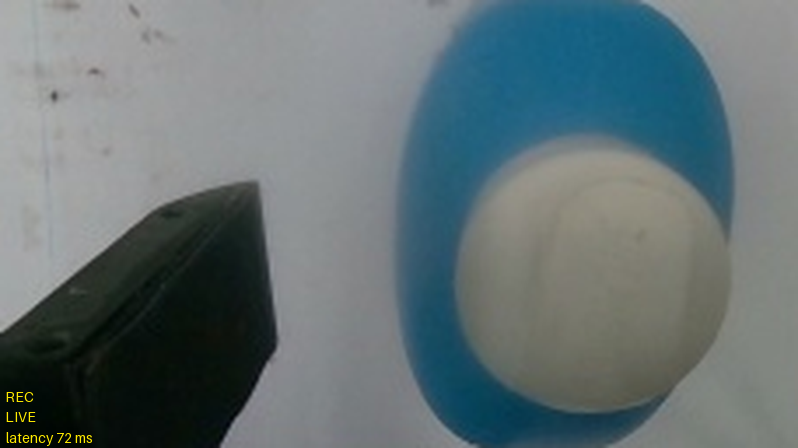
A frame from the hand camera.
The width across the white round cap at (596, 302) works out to 3.1 centimeters.
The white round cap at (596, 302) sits 8.1 centimeters from the camera.
